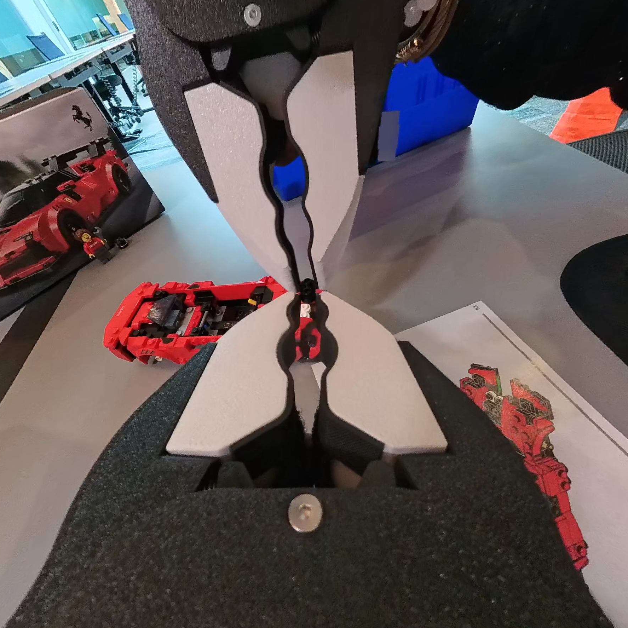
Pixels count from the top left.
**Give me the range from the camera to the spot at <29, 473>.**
185 mm

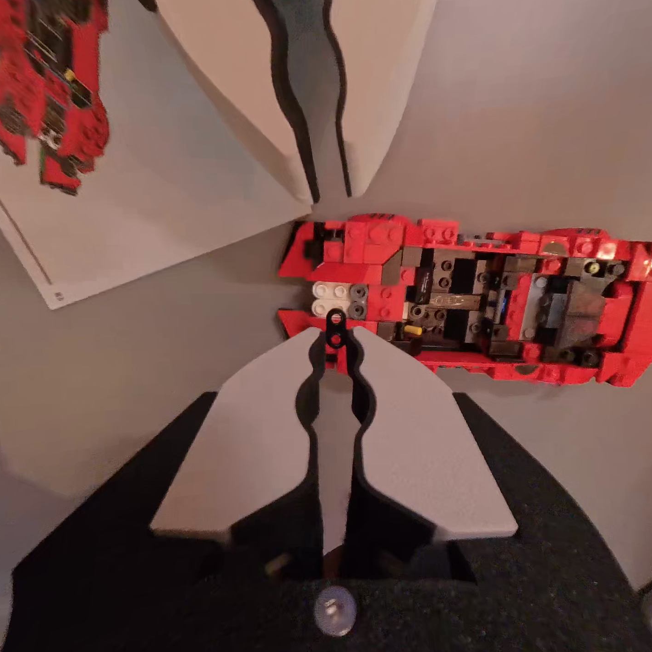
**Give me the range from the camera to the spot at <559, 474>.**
210 mm

